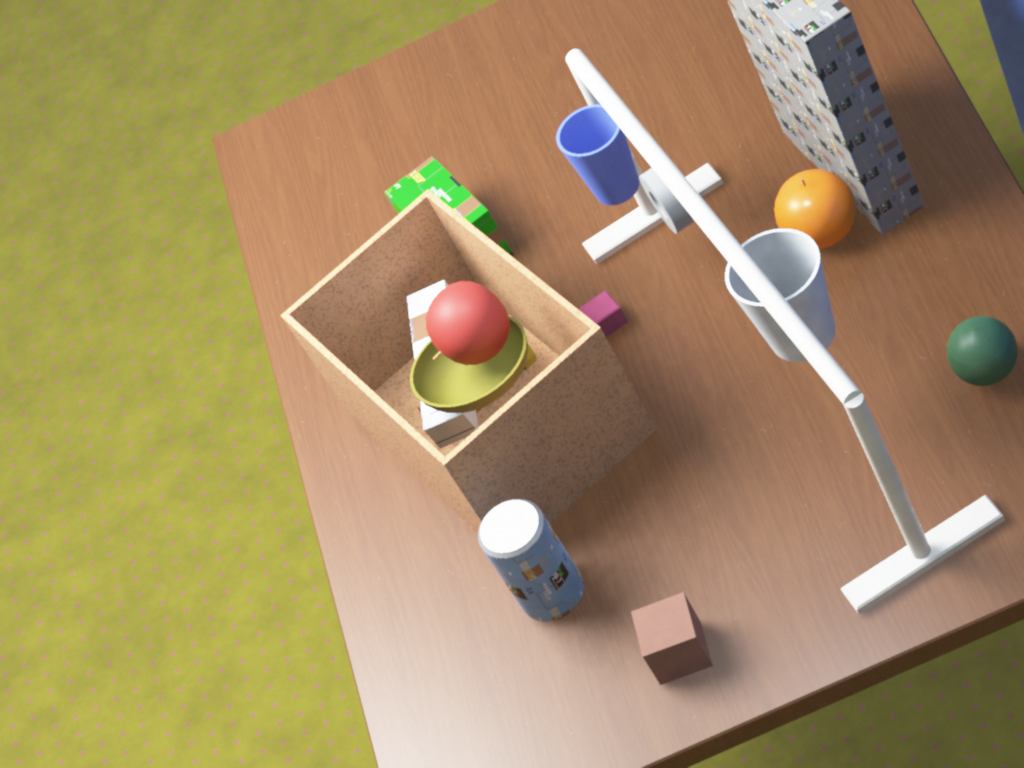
> Give the 3D distance separating the can seen at (531,560) and the box seen at (830,100). No need to be exact.
I get 0.5 m.
> Depth reading at the box seen at (830,100)? No need to be exact.
The box seen at (830,100) sits about 2.5 m away.
> Give me the range from the camera to the bowl seen at (468,381). No need to be exact.
2.6 m.
